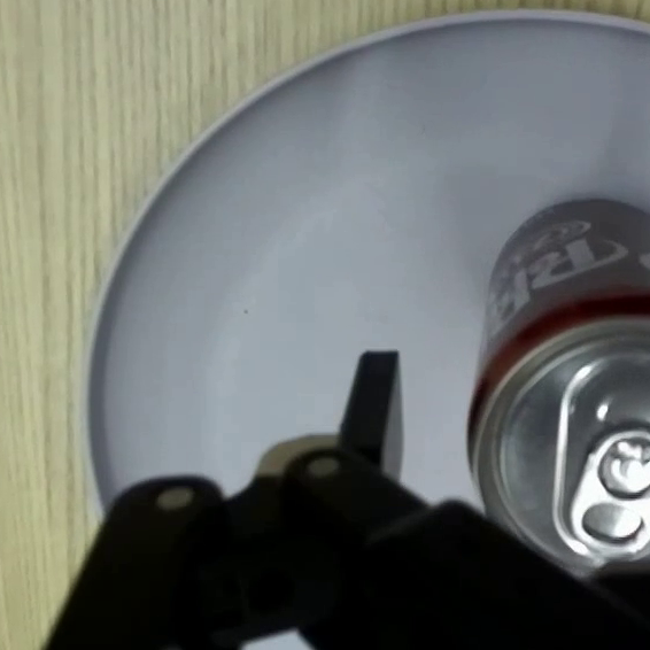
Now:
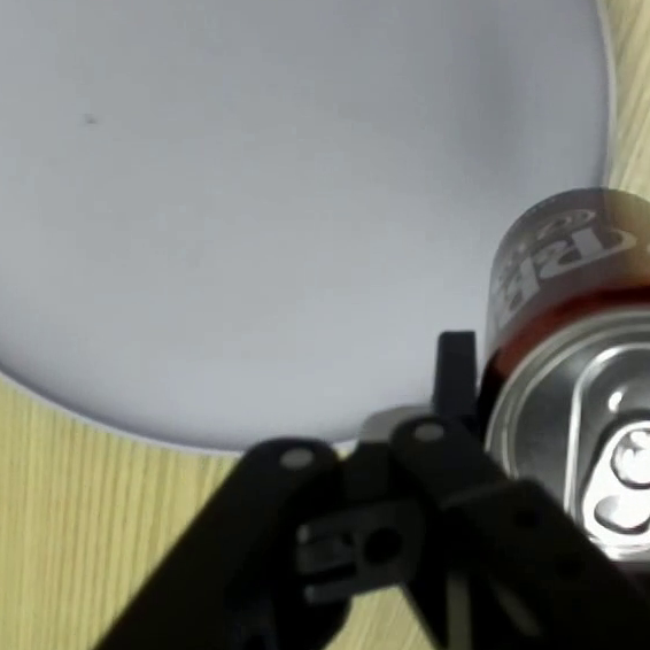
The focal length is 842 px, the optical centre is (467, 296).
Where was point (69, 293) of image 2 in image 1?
out of view
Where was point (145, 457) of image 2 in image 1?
out of view
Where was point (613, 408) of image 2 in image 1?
moved
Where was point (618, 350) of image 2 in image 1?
moved
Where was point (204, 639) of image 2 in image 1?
on the gripper
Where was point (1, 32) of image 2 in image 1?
[292, 403]
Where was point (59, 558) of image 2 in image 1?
out of view
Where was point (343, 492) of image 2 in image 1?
on the gripper
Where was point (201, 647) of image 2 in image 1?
on the gripper
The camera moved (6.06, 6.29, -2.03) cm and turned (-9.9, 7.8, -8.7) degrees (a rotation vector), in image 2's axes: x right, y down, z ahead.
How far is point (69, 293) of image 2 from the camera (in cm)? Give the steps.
In image 1: out of view, so can't triangulate
Depth by eye ≈ 31.6 cm
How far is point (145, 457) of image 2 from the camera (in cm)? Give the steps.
In image 1: out of view, so can't triangulate
Depth by eye ≈ 35.9 cm
